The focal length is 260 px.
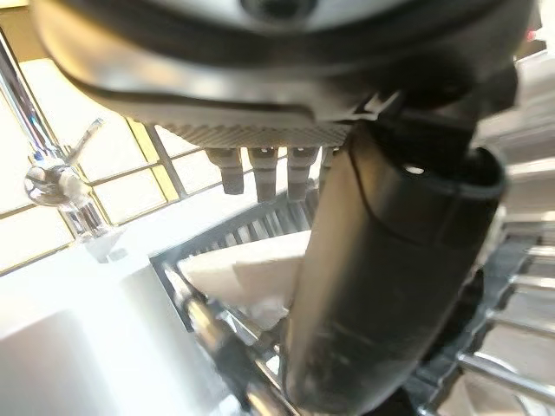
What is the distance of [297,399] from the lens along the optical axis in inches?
3.50

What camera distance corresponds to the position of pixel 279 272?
5.22 inches

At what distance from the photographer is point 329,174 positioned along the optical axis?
0.06 metres

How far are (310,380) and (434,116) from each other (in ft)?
0.26

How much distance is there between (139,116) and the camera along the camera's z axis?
64 millimetres

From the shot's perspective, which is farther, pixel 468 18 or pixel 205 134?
pixel 205 134

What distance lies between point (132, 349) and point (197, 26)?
33.6 centimetres

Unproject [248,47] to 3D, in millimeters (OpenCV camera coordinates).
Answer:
(-7, -29, 44)

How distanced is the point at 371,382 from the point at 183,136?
0.09m

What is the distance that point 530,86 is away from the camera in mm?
251

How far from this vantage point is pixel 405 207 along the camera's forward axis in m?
0.05

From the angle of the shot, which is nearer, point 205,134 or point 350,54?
point 350,54

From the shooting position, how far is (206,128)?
7.3 cm

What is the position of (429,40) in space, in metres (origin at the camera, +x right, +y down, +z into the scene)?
(0.022, -0.028, 0.041)

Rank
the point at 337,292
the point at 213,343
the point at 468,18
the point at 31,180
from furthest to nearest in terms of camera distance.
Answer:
the point at 31,180 > the point at 213,343 > the point at 337,292 > the point at 468,18

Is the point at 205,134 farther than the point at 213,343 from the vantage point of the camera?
No

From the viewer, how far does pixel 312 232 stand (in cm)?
7.0

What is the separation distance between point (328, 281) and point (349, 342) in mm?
18

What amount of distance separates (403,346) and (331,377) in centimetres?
2.4

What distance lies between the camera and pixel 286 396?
0.308ft

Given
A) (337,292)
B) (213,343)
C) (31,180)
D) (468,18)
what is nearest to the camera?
(468,18)

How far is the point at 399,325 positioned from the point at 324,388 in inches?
1.39

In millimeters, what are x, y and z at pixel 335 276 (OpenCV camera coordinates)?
(11, 13, 60)
